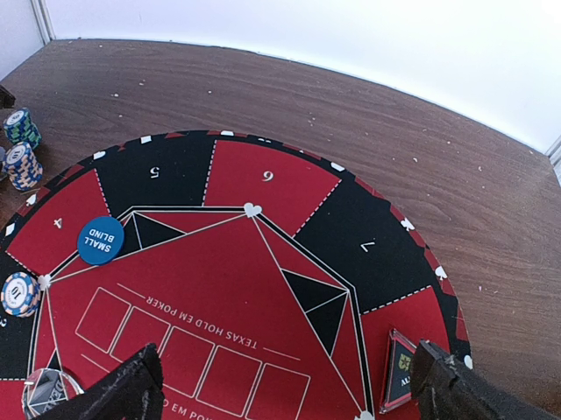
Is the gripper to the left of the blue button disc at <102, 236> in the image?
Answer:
no
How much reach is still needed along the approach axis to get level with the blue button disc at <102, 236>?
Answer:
Along where the gripper points, the separation between its tips and the blue button disc at <102, 236> is 13.8 cm.
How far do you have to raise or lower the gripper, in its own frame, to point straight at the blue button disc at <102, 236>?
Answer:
The TCP, moving up or down in the tool frame to center on the blue button disc at <102, 236>, needs to go 2.9 cm down.
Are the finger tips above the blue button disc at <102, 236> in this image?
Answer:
No.
